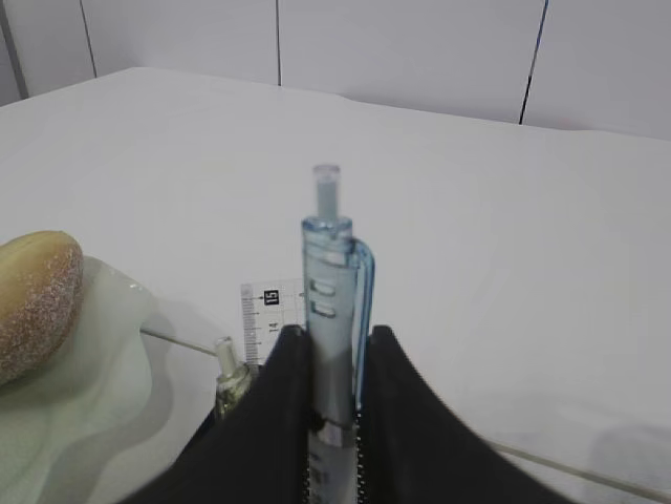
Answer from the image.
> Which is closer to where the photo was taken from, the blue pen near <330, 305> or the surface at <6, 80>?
the blue pen near <330, 305>
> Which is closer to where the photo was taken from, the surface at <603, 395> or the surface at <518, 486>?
the surface at <518, 486>
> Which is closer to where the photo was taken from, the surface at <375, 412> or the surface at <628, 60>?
the surface at <375, 412>
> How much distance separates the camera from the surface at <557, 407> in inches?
11.9 inches
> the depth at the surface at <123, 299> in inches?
12.2 inches
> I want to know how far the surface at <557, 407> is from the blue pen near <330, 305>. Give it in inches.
9.8 inches
